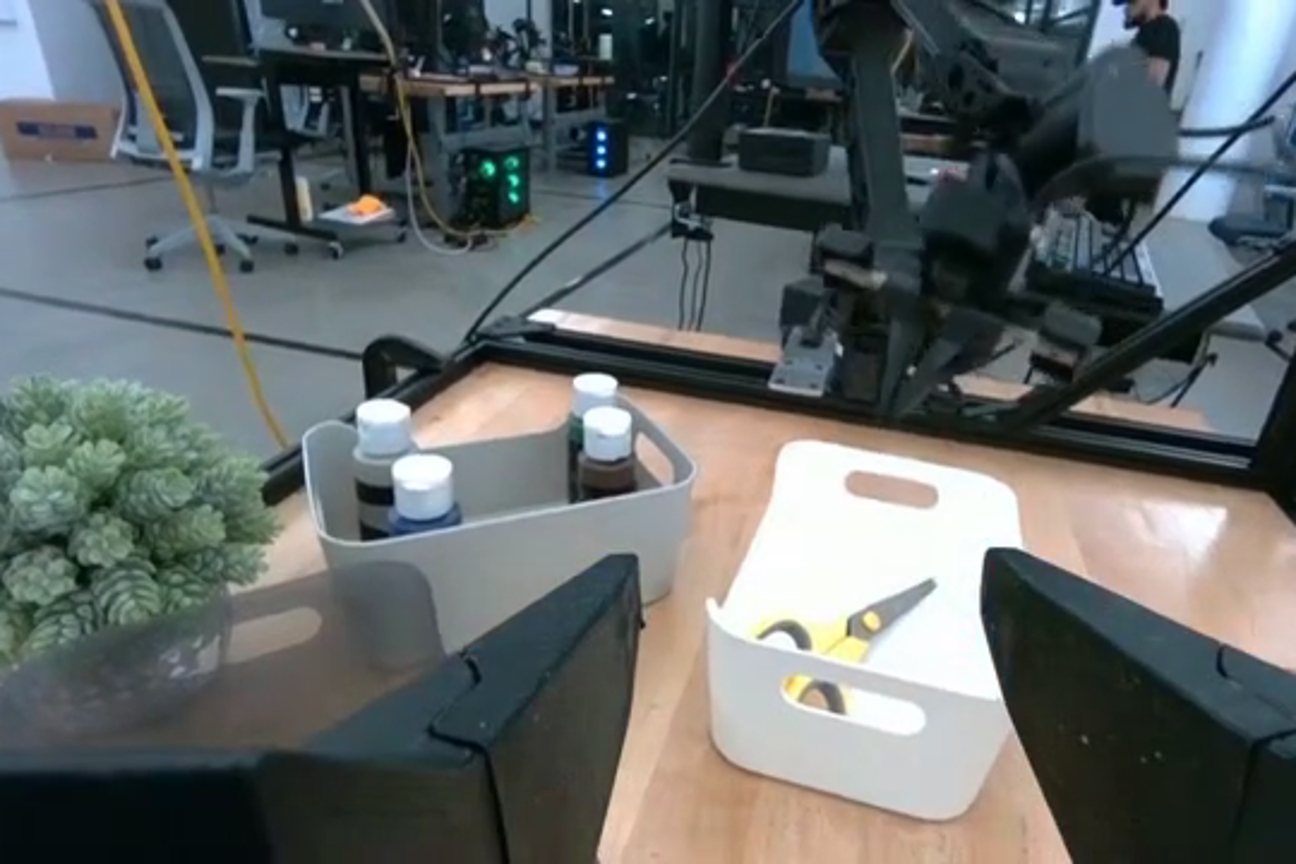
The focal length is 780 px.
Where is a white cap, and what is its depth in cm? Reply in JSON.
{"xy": [421, 471], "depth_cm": 36.3}
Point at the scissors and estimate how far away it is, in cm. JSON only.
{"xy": [841, 637], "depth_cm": 40.7}
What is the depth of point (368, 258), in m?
3.935
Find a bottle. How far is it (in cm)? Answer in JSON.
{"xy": [382, 418], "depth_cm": 41.1}
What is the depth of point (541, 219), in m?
4.936
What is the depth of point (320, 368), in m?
2.725
